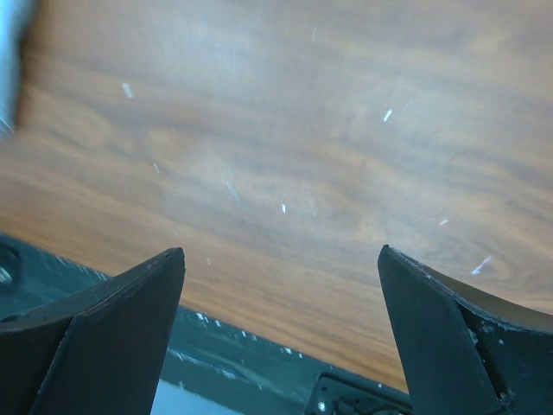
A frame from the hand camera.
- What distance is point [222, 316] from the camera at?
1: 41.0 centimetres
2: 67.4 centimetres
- 1
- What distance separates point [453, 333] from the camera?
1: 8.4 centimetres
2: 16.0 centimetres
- 1
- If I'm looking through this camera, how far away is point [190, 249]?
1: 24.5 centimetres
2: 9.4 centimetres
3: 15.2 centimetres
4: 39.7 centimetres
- 4
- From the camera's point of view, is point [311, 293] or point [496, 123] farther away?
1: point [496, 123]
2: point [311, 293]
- 2
